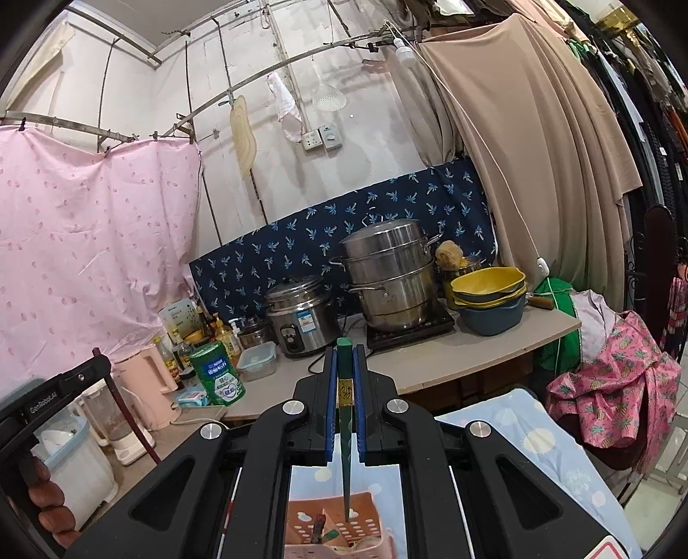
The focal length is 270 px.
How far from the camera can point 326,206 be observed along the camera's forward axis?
1.085 m

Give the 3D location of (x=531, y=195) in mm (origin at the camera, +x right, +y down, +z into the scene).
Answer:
(746, -378, 831)

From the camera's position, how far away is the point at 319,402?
0.267 ft

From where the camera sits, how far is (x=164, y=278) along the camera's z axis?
1.016m

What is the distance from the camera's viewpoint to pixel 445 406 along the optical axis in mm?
720

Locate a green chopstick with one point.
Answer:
(345, 430)

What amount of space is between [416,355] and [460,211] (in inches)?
24.47

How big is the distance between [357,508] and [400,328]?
615 millimetres

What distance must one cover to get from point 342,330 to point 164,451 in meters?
0.795

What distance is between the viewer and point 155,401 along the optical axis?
588 millimetres

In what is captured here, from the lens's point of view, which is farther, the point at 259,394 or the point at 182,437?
the point at 259,394

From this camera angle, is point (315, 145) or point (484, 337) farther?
point (315, 145)

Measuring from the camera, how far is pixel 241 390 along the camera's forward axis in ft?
2.498

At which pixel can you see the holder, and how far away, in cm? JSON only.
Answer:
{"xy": [366, 514], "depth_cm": 22.7}

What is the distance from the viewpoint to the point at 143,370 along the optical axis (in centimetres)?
58.2

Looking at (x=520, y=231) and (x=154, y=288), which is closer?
(x=520, y=231)

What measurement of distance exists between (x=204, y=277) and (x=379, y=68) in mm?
1415

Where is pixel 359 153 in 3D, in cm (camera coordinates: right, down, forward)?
(6.3, -63.4, 113.6)

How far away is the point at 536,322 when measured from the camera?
62.7 centimetres
